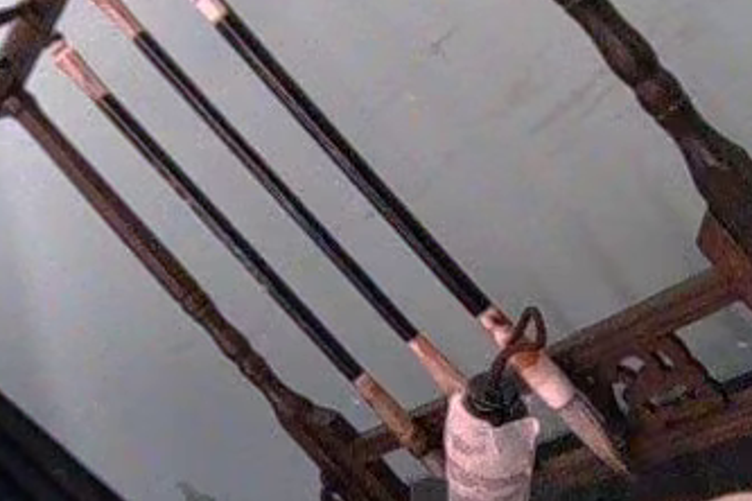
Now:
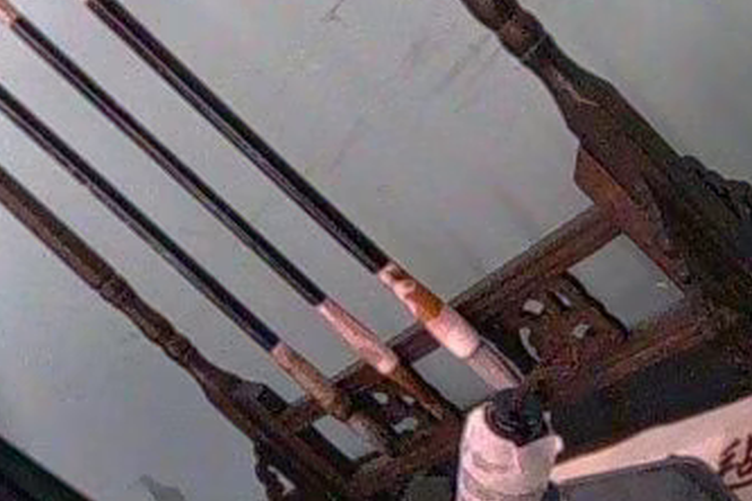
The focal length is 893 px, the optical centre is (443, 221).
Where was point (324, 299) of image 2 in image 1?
[415, 335]
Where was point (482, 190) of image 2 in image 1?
[568, 234]
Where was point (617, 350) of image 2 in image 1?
[717, 415]
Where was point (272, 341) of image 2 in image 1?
[355, 372]
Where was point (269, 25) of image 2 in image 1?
[370, 53]
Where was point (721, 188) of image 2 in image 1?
out of view
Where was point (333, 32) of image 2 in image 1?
[434, 65]
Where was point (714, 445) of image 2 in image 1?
out of view
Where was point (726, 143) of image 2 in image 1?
out of view
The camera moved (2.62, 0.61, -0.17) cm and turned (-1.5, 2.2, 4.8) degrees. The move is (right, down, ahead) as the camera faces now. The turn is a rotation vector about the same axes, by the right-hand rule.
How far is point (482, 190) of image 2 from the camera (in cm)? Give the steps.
Same point in image 1: (568, 234)
Lens distortion: small
Corrected for the turn = (568, 234) rotated by (1.5, -2.2, -4.8) degrees = (533, 202)
Shift in x = 533 − 482 = 51 px
Pixels from centre = 533 − 443 = 90 px
Depth = (focal length × move right − pixels from centre × move ahead) ÷ shift = (893 × 2.62 − 90 × (-0.17)) ÷ 51 = (2339.66 − (-15.3)) ÷ 51 = 2354.96 ÷ 51 = 46.2 cm
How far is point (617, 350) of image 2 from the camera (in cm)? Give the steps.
Same point in image 1: (717, 415)
Lens distortion: small
Corrected for the turn = (717, 415) rotated by (1.5, -2.2, -4.8) degrees = (693, 367)
Shift in x = 693 − 617 = 76 px
Pixels from centre = 693 − 443 = 250 px
Depth = (focal length × move right − pixels from centre × move ahead) ÷ shift = (893 × 2.62 − 250 × (-0.17)) ÷ 76 = (2339.66 − (-42.5)) ÷ 76 = 2382.16 ÷ 76 = 31.3 cm
